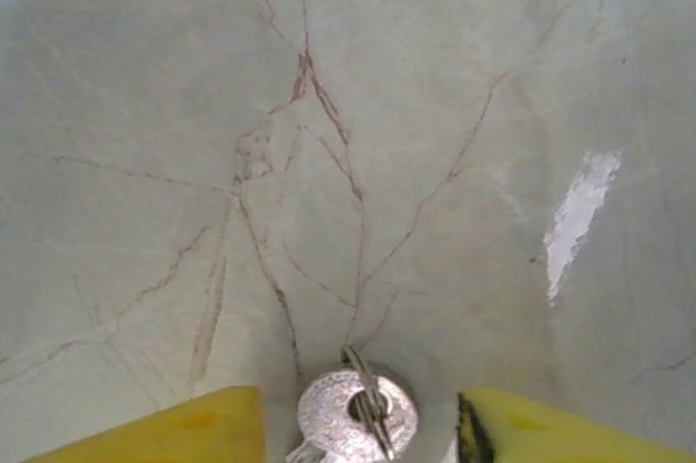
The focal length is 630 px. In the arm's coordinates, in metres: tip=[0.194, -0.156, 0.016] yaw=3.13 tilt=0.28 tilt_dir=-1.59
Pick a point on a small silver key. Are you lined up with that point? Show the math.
Small silver key: at (338, 444)
Where the gripper would land: (360, 399)
Offset right in the picture ≈ -0.004 m
Offset up in the picture ≈ -0.008 m
Picture right, in the arm's axes = (cos(yaw), sin(yaw)) = (cos(3.13), sin(3.13)) = (-1.000, 0.012)
Picture up, in the arm's axes = (-sin(yaw), cos(yaw)) = (-0.012, -1.000)
Move = offset right * picture right + offset up * picture up = -0.004 * (-1.000, 0.012) + (-0.008) * (-0.012, -1.000) = (0.004, 0.008) m
Target = tip + move = (0.194, -0.156) + (0.004, 0.008) = (0.198, -0.148) m
Length of the move = sqrt(0.004^2 + 0.008^2) = 0.009 m
Lined up (within 0.02 m)? 0.009 < 0.02, so yes
